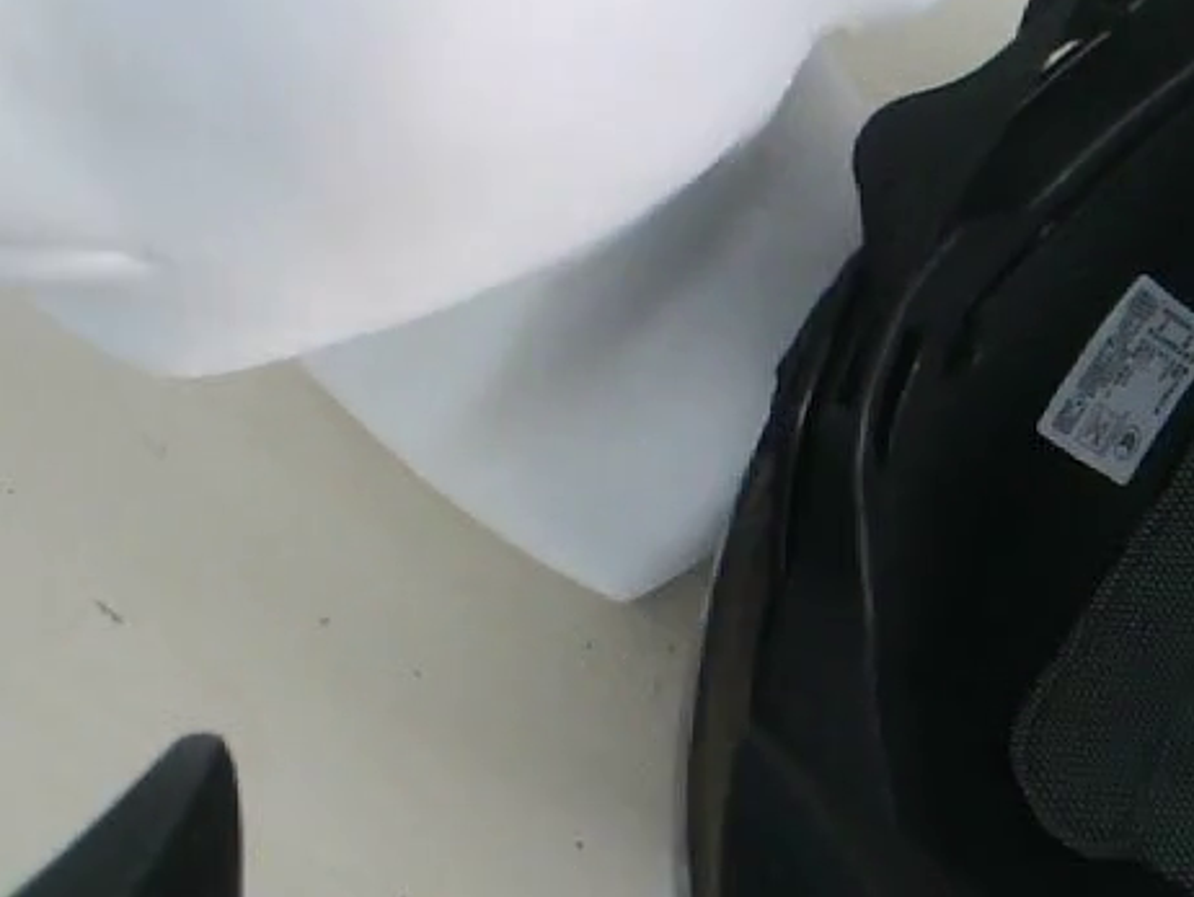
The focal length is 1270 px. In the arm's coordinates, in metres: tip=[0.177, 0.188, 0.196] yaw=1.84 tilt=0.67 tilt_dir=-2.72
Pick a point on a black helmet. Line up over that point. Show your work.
Black helmet: pixel (1004, 766)
Going straight down, the gripper lands at: (570, 859)
Error right in the picture: about 0.096 m
Error up in the picture: about 0.019 m
Picture right, in the arm's axes = (cos(yaw), sin(yaw)) = (cos(1.84), sin(1.84)) = (-0.266, 0.964)
Picture up, in the arm's axes = (-sin(yaw), cos(yaw)) = (-0.964, -0.266)
Move = error right * picture right + error up * picture up = 0.096 * (-0.266, 0.964) + 0.019 * (-0.964, -0.266) = (-0.044, 0.087) m
New position = tip + move = (0.177, 0.188) + (-0.044, 0.087) = (0.133, 0.275) m
Distance to move = sqrt((-0.044)^2 + 0.087^2) = 0.097 m
Lined up to begin with (within 0.02 m)? 0.097 >= 0.02, so no
